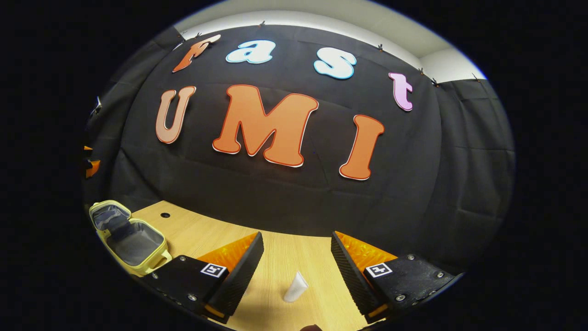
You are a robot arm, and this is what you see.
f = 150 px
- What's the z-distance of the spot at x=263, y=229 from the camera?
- 63.2 cm.
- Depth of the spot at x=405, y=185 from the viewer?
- 61.1 cm.
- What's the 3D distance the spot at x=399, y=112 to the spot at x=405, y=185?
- 42.5 cm.
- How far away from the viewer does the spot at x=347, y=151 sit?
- 54.9 cm.
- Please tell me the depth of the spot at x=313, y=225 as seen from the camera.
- 63.3 cm.
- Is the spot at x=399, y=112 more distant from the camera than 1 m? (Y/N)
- N.
